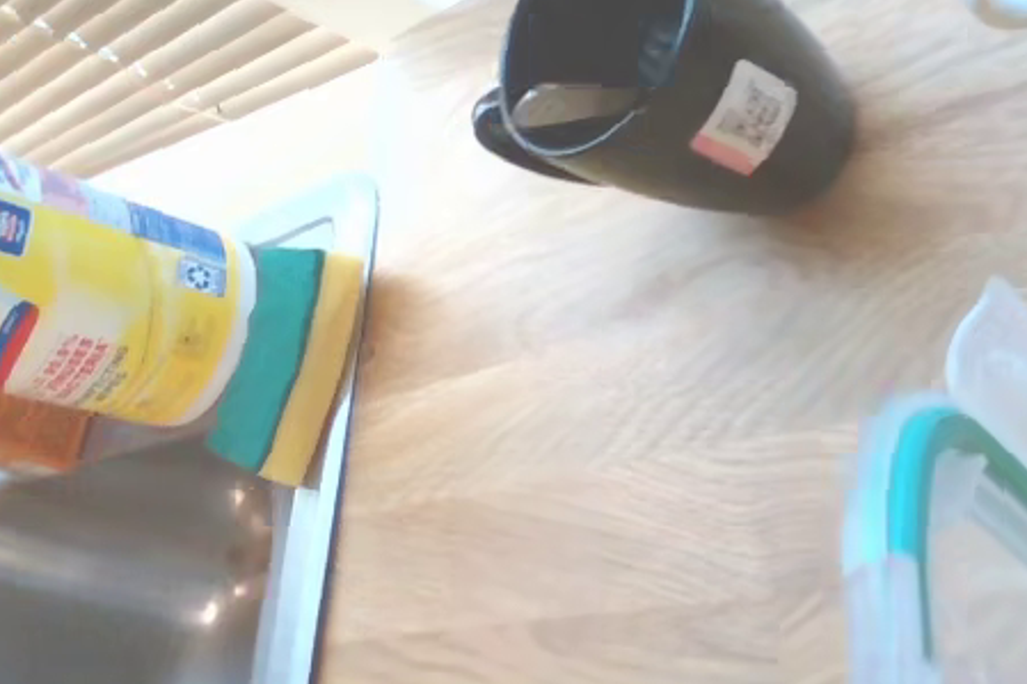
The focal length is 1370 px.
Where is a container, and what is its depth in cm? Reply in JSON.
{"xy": [24, 282], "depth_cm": 59.6}
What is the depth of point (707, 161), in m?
0.412
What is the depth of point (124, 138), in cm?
94.7
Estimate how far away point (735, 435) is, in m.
0.454
